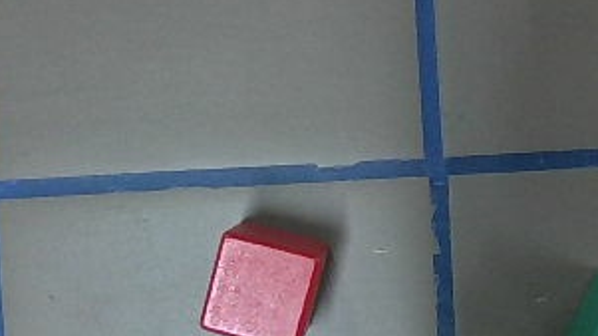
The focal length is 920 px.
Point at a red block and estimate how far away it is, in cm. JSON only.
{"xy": [267, 277], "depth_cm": 43.8}
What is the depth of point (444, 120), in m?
0.485
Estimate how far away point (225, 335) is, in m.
0.444
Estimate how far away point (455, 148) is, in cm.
48.6
